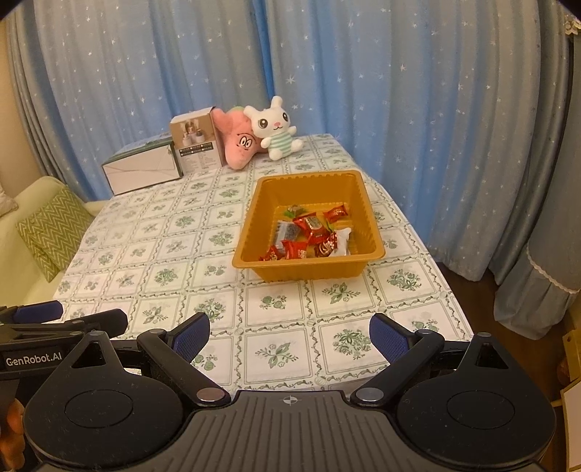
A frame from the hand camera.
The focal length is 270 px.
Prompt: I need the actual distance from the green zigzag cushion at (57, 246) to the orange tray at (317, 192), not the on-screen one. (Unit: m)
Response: 1.352 meters.

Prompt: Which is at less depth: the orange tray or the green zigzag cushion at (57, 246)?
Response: The orange tray.

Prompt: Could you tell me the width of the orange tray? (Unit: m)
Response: 0.216 meters.

